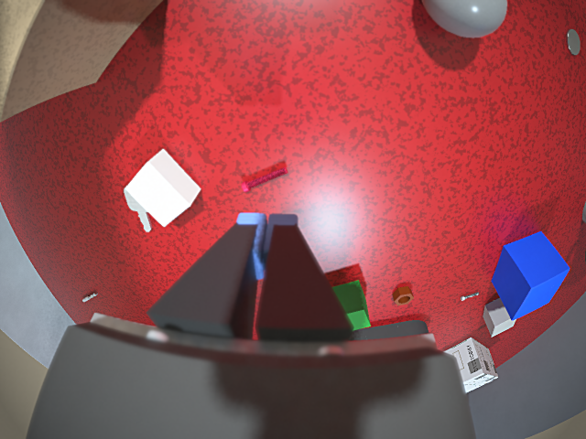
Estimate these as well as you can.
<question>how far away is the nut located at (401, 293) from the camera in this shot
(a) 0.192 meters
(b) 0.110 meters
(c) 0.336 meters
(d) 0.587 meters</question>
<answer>(a) 0.192 meters</answer>
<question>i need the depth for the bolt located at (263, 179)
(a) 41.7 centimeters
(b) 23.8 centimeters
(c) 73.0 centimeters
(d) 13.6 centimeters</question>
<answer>(d) 13.6 centimeters</answer>
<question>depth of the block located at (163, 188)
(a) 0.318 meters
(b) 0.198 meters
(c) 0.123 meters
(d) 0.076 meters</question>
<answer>(c) 0.123 meters</answer>
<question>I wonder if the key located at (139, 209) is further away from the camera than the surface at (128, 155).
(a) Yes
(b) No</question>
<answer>(a) Yes</answer>
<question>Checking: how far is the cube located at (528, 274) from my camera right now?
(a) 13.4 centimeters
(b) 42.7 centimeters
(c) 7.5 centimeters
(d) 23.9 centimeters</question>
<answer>(a) 13.4 centimeters</answer>
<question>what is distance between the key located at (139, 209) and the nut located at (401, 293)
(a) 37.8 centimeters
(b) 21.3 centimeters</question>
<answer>(b) 21.3 centimeters</answer>
